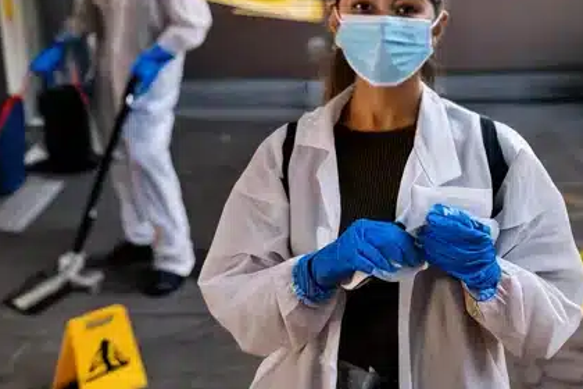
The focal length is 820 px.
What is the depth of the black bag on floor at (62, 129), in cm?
317.2
